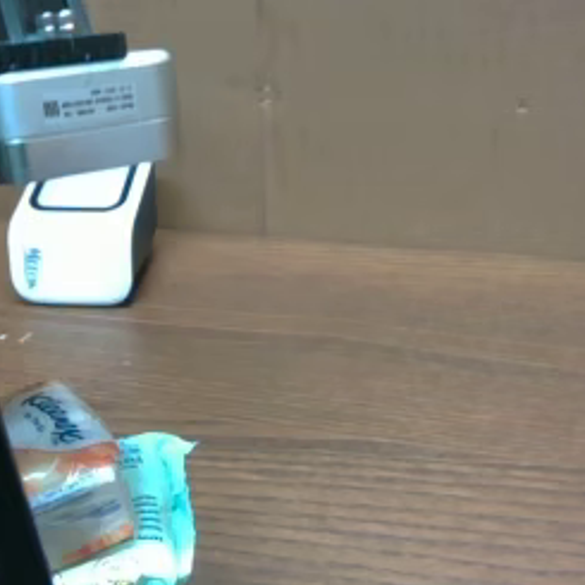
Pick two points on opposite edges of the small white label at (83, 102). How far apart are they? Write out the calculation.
True span ~ 1.8 cm
Endpoints: (45, 108), (135, 95)
Span in pixels = sqrt((135 - 45)**2 + (108 - 95)**2) = 91 px
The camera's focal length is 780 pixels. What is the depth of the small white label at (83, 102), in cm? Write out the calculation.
Distance = focal length * true span / span in pixels = 780 * 1.8 / 91 = 15.4 cm
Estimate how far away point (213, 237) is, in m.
0.66
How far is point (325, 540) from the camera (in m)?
0.34
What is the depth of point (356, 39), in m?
0.57
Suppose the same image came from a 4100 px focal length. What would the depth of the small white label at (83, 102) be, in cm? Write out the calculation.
Distance = focal length * true span / span in pixels = 4100 * 1.8 / 91 = 81.1 cm
